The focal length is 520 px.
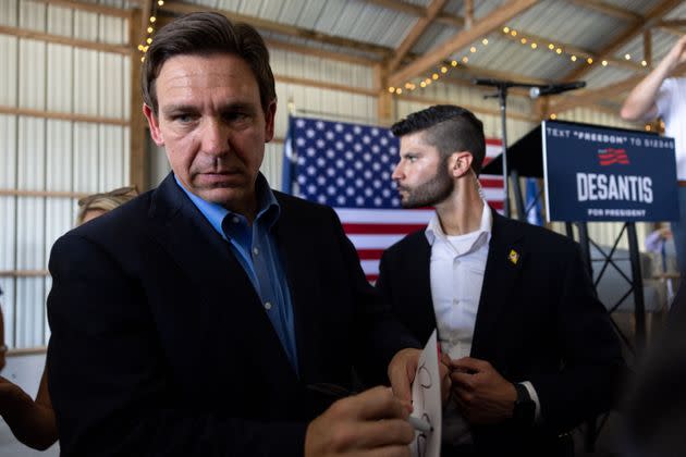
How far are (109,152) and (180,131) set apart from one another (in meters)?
7.45

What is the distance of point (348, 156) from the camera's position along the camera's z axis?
576 cm

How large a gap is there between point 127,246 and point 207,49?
1.45ft

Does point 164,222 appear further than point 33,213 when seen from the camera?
No

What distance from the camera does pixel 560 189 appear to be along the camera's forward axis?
2.45m

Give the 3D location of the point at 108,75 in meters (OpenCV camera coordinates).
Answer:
(-3.53, -2.30, 7.77)

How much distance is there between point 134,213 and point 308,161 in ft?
14.9

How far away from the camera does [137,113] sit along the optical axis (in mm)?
7840

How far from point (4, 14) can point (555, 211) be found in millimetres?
7949

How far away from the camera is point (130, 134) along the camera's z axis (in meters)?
7.84

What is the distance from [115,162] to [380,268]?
685 centimetres

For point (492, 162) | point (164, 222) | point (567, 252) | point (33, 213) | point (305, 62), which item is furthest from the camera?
point (305, 62)

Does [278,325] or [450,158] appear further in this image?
[450,158]

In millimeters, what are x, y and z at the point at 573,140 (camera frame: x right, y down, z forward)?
(1123, -428, 2521)

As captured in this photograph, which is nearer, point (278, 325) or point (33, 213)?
point (278, 325)

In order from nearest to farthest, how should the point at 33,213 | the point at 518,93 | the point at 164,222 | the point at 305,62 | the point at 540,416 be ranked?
the point at 164,222
the point at 540,416
the point at 33,213
the point at 305,62
the point at 518,93

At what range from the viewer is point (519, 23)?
9414mm

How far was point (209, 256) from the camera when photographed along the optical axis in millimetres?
1014

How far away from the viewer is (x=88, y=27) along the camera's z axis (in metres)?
7.70

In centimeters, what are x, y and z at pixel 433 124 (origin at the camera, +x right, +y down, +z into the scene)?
(41, -47, 233)

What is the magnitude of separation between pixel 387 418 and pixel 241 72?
757 millimetres

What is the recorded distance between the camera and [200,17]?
1.10 m

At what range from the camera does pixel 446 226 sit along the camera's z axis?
2135 mm
